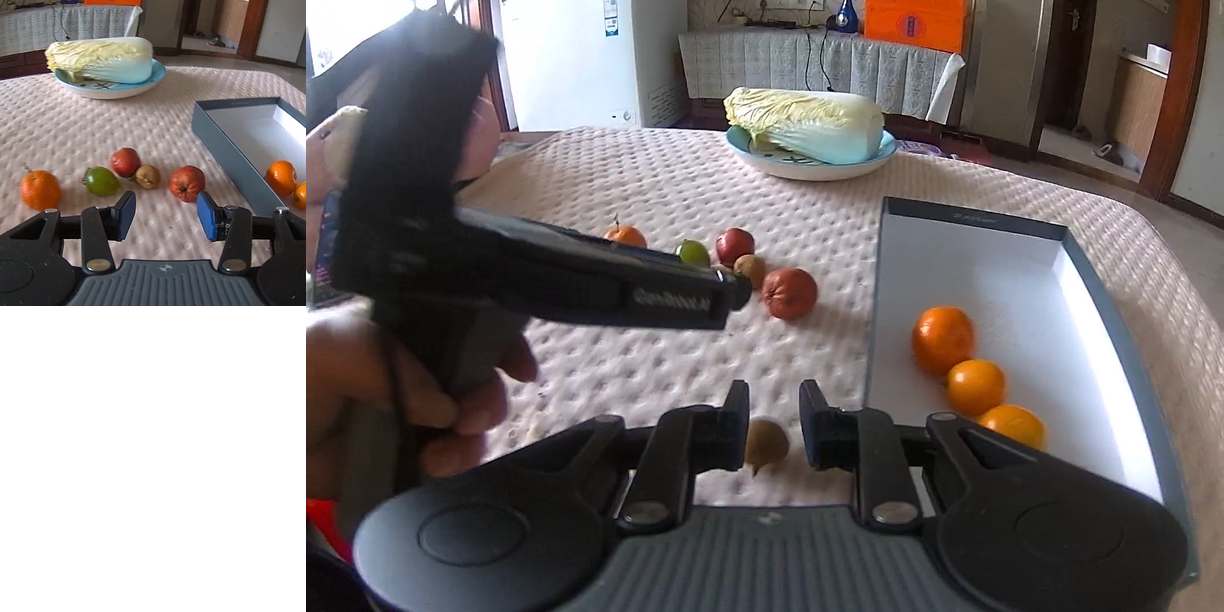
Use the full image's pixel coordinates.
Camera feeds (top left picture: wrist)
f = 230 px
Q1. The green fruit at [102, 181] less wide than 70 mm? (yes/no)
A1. Yes

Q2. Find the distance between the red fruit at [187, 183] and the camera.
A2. Approximately 204 mm

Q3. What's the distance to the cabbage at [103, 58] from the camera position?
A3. Approximately 352 mm

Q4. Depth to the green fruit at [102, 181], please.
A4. Approximately 201 mm

